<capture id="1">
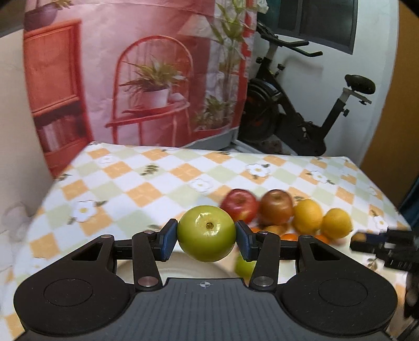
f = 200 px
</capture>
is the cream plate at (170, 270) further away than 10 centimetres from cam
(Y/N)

Y

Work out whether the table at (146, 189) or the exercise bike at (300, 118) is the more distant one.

the exercise bike

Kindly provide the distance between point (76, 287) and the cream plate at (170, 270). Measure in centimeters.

20.9 centimetres

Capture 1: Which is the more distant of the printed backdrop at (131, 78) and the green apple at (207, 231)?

the printed backdrop

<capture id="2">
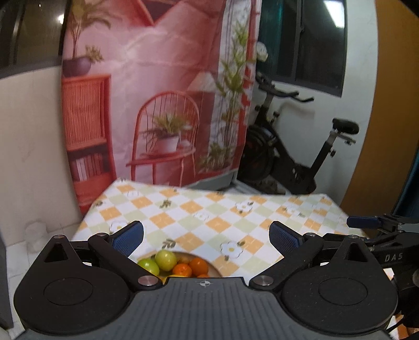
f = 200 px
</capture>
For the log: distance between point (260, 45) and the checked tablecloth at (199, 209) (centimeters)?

177.2 centimetres

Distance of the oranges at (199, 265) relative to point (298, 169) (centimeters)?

111.0 centimetres

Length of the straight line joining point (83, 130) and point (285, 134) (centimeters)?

155.5 centimetres

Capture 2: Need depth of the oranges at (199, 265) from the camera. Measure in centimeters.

36.1 centimetres

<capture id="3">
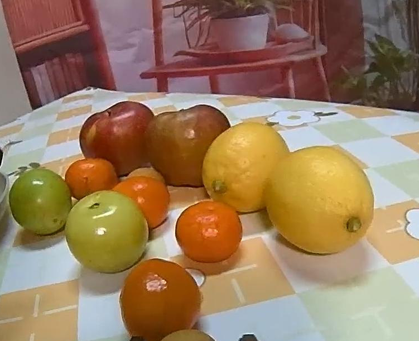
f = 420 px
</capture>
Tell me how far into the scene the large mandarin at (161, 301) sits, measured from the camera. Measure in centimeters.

16.6 centimetres

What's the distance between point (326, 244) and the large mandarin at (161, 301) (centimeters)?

8.7 centimetres

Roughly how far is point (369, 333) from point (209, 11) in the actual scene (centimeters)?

88.6 centimetres

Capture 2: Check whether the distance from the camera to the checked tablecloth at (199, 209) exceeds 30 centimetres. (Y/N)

Y

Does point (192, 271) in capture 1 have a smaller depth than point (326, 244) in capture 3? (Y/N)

N

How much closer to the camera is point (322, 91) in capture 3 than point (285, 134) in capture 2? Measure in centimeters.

57.6 centimetres

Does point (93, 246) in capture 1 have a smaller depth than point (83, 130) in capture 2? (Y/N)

Y

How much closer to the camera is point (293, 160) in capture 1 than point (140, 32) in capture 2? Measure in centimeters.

13.1 centimetres

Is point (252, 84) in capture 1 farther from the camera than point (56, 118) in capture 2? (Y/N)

Y

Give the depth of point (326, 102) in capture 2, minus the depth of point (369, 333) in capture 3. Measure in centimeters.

110.7 centimetres

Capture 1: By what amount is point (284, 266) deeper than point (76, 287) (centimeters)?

21.2 centimetres

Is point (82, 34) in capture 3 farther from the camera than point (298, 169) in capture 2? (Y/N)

N

